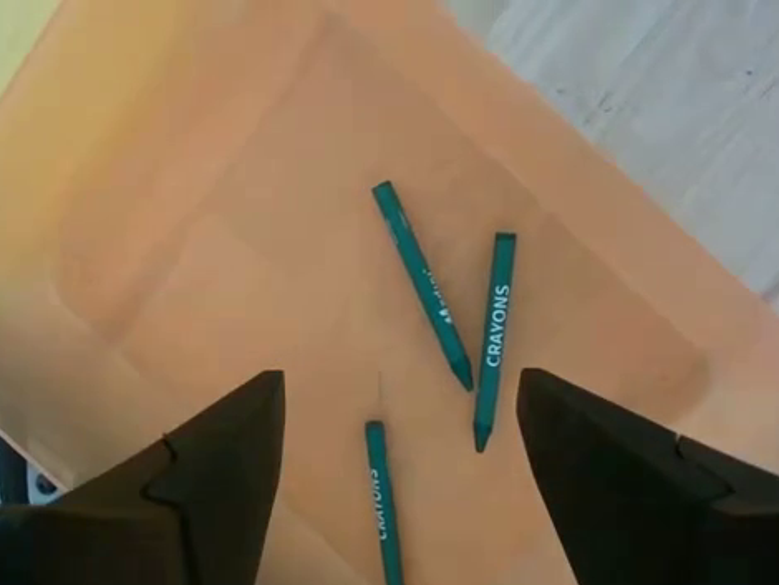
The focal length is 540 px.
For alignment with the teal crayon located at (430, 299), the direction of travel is right.
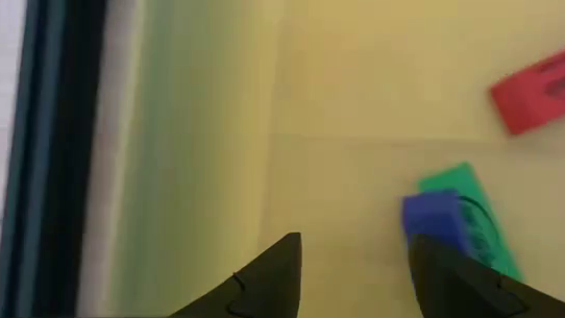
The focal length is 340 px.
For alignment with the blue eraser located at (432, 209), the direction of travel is right.
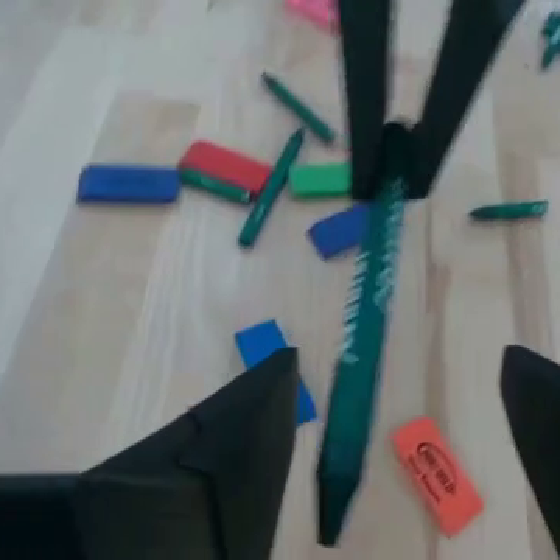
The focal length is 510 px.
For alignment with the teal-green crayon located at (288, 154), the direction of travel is left.
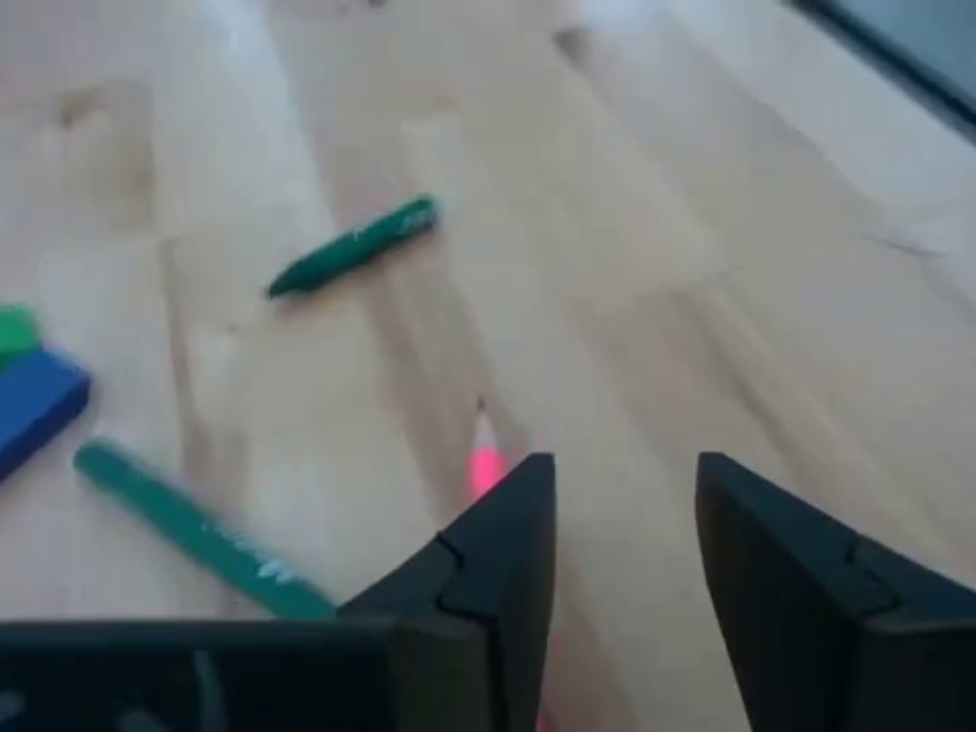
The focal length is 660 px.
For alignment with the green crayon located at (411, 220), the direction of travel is left.
